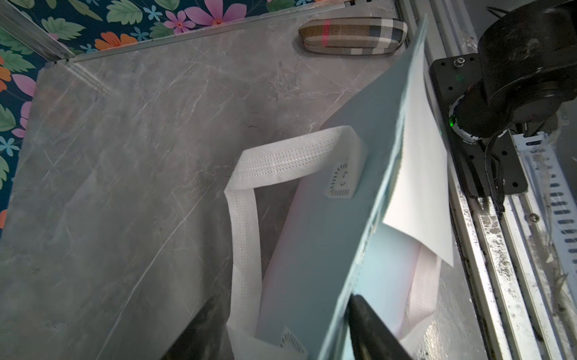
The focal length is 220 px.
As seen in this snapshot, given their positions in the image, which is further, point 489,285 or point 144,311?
point 144,311

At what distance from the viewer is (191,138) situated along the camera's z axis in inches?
15.06

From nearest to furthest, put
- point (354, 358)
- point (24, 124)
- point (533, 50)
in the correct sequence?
point (354, 358)
point (533, 50)
point (24, 124)

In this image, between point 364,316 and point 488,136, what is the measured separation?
1.062 feet

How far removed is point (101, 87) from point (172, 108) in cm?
17.2

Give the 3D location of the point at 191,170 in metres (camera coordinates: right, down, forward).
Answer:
(-0.159, -0.015, 0.367)

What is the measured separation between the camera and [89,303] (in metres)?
0.332

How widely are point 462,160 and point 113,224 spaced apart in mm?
525

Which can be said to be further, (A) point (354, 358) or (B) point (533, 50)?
(B) point (533, 50)

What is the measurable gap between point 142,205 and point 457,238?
0.464 m

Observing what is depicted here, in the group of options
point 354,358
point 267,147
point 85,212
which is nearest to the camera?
point 354,358

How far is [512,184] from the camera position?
0.968ft

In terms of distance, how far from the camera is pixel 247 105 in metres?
0.385

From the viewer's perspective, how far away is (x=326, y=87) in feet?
1.232

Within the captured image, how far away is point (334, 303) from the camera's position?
0.277 feet

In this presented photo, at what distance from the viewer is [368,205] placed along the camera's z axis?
9.3 cm

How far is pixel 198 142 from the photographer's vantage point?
1.242 feet

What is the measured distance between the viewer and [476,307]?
0.904ft

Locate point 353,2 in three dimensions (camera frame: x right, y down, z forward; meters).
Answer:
(0.126, -0.326, 0.438)

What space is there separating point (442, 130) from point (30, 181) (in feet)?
2.304

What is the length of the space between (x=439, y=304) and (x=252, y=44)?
0.479m

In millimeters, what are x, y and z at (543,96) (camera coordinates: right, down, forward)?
(216, -67, 190)

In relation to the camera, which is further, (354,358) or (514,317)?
(514,317)
